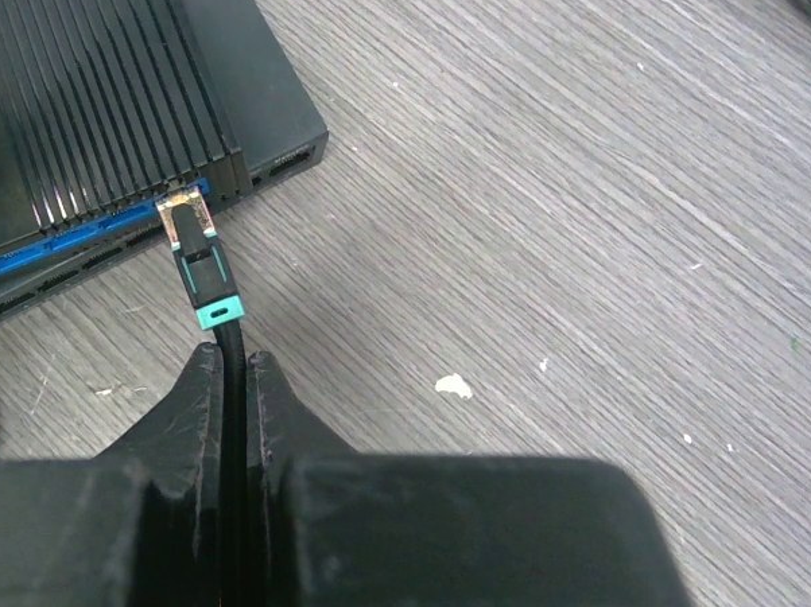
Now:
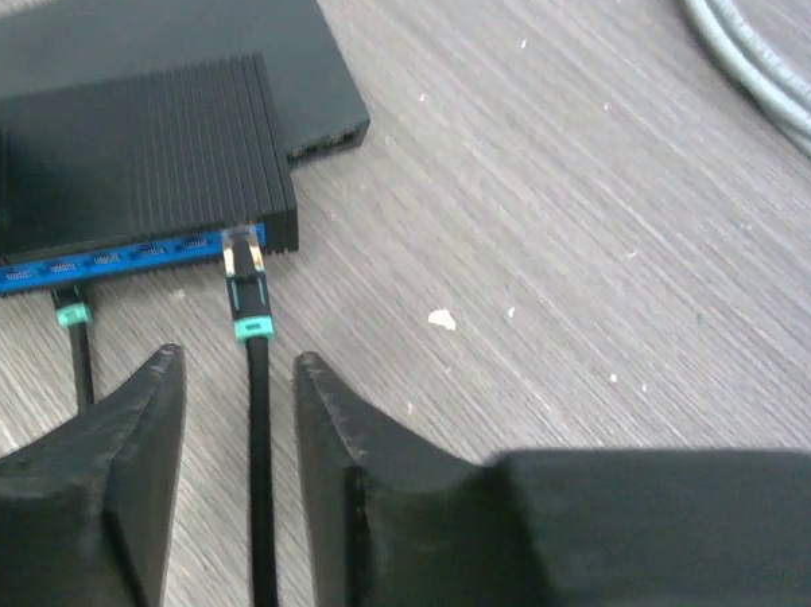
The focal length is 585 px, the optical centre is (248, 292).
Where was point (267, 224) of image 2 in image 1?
moved
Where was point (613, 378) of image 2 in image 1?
[687, 439]
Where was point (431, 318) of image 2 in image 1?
[439, 386]
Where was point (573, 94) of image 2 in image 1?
[594, 54]
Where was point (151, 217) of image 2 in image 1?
moved
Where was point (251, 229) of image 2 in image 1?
moved
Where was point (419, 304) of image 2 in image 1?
[421, 369]
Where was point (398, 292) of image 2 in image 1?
[391, 355]
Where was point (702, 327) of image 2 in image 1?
[799, 354]
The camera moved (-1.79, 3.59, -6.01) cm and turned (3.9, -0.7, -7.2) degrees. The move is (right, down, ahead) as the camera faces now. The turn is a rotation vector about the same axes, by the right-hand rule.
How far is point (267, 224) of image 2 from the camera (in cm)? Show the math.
Same point in image 1: it moved, so can't triangulate
Depth by eye ≈ 18.5 cm
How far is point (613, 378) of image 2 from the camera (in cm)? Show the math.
Same point in image 1: (687, 439)
Lens distortion: small
Without the rotation = (687, 439) rotated by (-3.9, 0.7, 7.2) degrees = (683, 540)
Shift in y = 540 - 378 = 162 px
Pixels from centre = 540 - 292 = 248 px
Depth = (focal length × move down - pixels from centre × move ahead) / shift = (585 × 3.59 - 248 × (-6.01)) / 162 = (2100.15 - (-1490.48)) / 162 = 3590.63 / 162 = 22.2 cm
